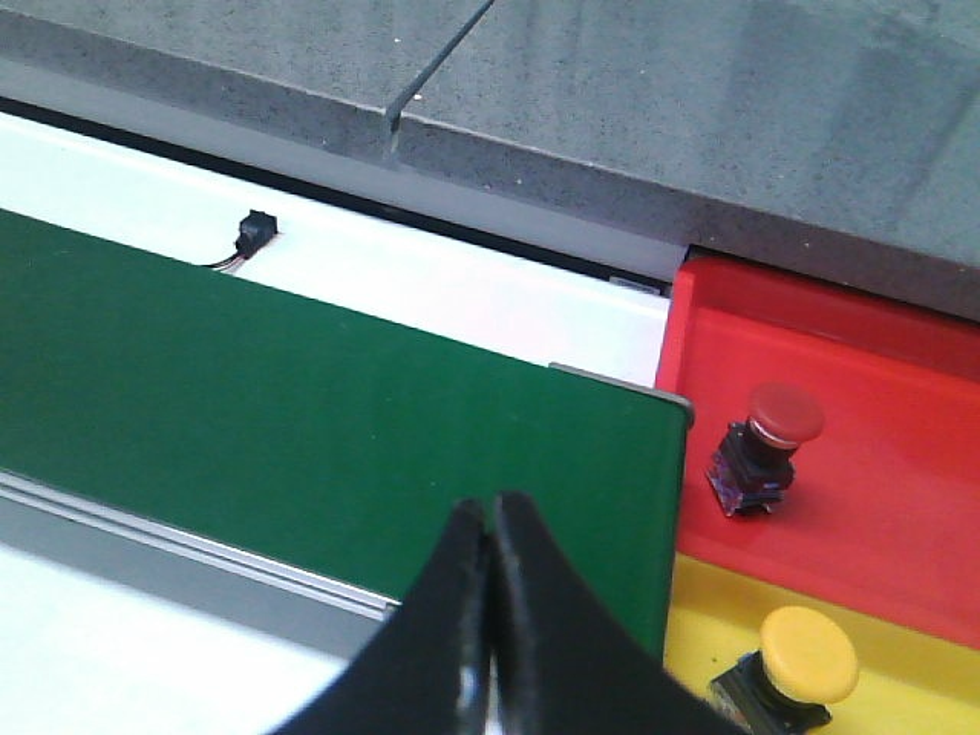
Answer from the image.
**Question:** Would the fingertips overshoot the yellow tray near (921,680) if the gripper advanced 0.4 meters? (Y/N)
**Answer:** Y

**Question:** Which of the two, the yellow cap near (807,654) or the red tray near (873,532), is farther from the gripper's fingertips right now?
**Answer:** the red tray

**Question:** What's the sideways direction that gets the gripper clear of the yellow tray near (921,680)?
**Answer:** left

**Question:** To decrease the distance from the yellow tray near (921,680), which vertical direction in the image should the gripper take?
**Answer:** down

